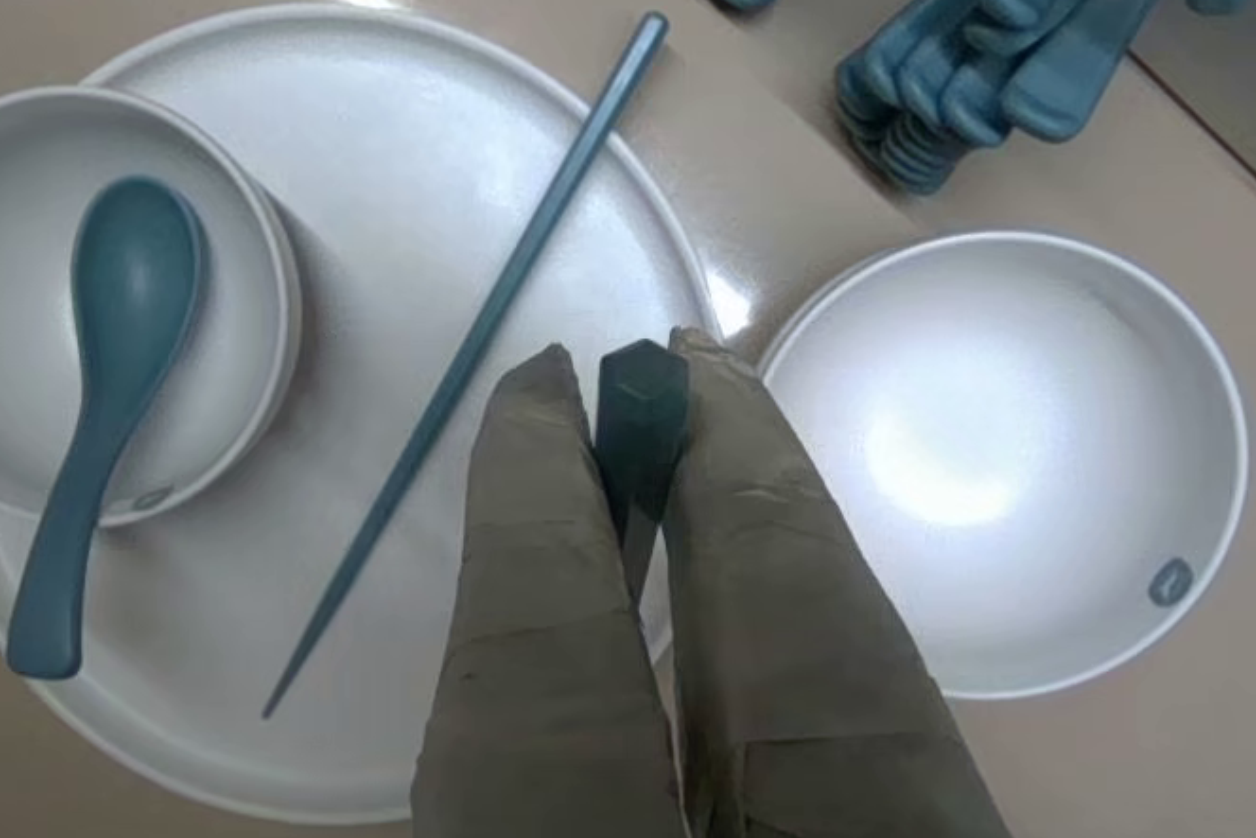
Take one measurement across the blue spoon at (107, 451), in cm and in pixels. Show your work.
True size ≈ 13.9 cm
Edge pixels: (69, 677), (154, 179)
Size in the image = √((154 − 69)² + (677 − 179)²) = 505 px
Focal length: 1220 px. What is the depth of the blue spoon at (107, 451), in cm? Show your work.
Distance = focal length × true size / size in the image = 1220 × 13.9 / 505 = 33.6 cm
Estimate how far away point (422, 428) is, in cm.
36.9
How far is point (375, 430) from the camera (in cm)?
37.5
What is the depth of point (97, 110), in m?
0.314
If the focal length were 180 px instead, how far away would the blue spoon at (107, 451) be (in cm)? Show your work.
Distance = focal length × true size / size in the image = 180 × 13.9 / 505 = 5.0 cm
